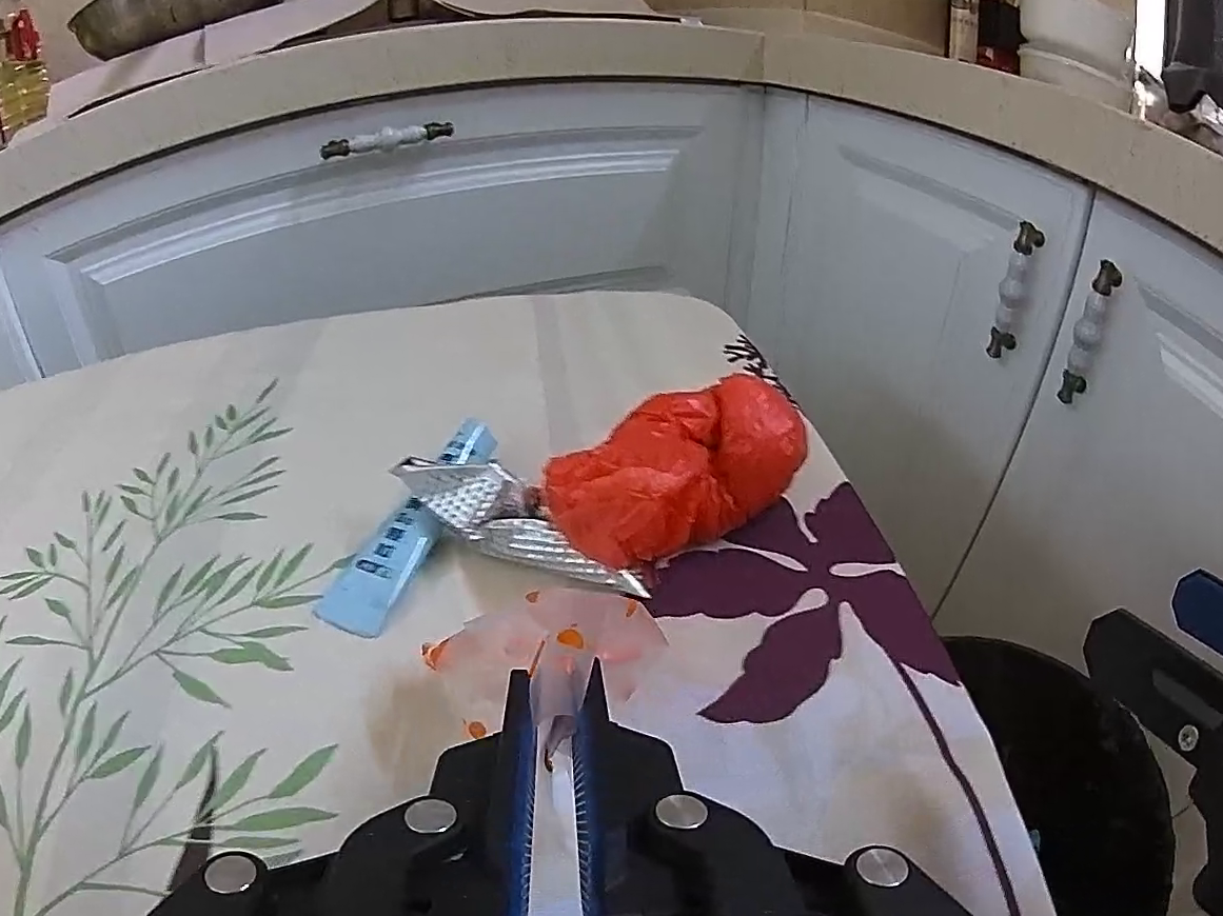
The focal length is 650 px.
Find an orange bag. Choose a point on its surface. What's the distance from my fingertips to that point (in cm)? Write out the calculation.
Where the fingertips would meet: at (551, 697), depth ≈ 13.1 cm
Orange bag: at (692, 464), depth ≈ 16.6 cm
Forward = object depth − fingertip depth = 16.6 − 13.1 = 3.5 cm
Right of the fingertips ≈ 3.7 cm
Down from the fingertips ≈ -5.1 cm
Distance = √(forward² + right² + down²) = √(3.5² + 3.7² + (-5.1)²) = 7.2 cm
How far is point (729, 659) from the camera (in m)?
0.168
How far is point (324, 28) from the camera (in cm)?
42.4
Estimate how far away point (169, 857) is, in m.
0.125
